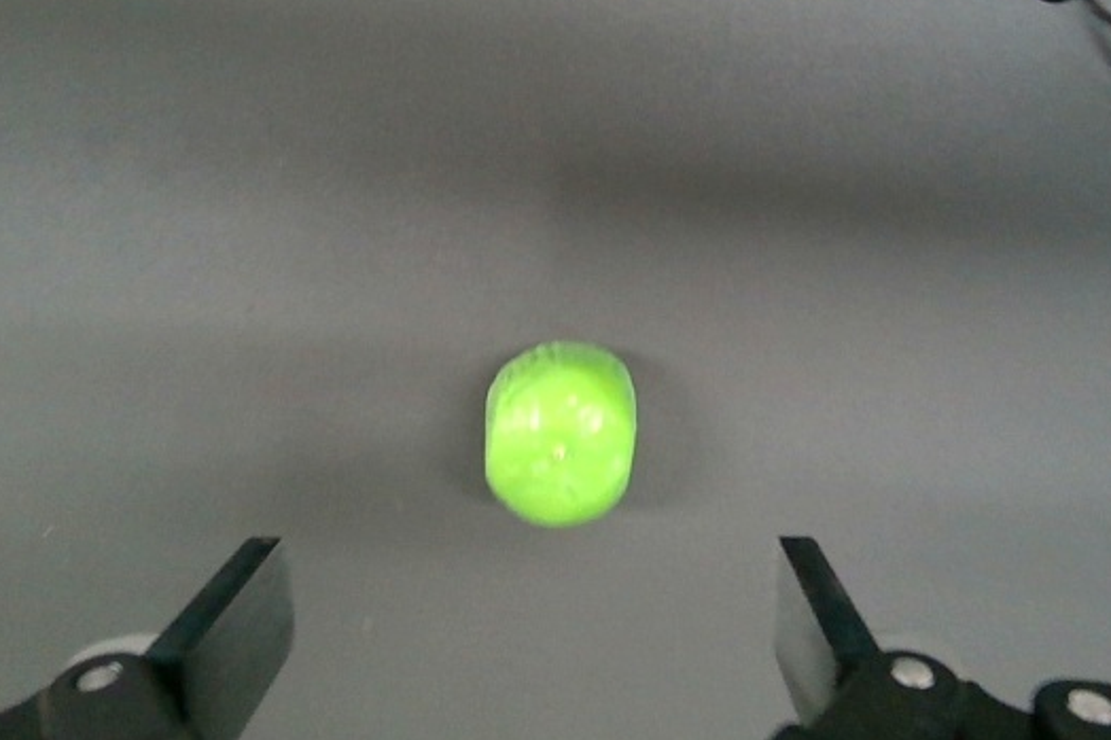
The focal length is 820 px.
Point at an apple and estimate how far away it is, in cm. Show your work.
Pixel: (558, 435)
Edges: (560, 342), (560, 526)
Apparent span = 526 − 342 = 184 px
Physical span ≈ 7.6 cm
Distance from the camera = focal length × physical span / apparent span = 820 × 7.6 / 184 = 33.9 cm
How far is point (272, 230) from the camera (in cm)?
39.4
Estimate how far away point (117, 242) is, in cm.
39.5
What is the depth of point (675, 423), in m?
0.397
